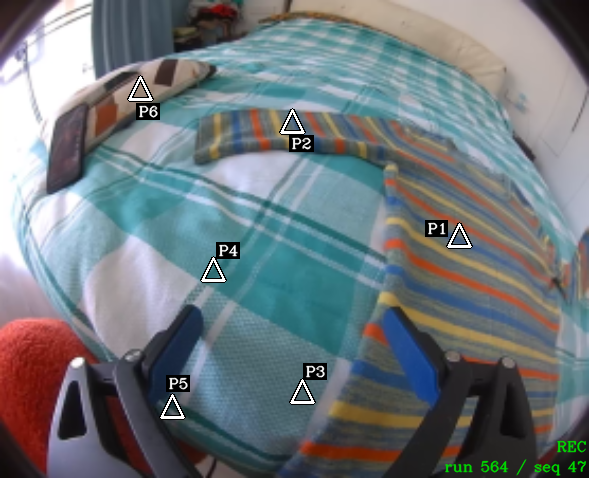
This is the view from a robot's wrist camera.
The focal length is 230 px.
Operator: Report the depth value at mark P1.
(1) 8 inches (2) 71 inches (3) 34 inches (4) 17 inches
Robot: 1
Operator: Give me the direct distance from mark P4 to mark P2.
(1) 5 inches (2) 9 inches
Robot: 2
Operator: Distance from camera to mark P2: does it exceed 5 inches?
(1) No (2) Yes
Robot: 2
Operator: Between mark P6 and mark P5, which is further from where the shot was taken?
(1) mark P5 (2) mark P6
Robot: 2
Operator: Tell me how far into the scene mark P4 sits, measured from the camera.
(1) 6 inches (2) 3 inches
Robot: 1
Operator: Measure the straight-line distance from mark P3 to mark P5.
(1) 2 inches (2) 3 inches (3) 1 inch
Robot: 2
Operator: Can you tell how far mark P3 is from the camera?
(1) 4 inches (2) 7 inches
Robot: 1
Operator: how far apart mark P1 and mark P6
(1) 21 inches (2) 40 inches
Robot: 1
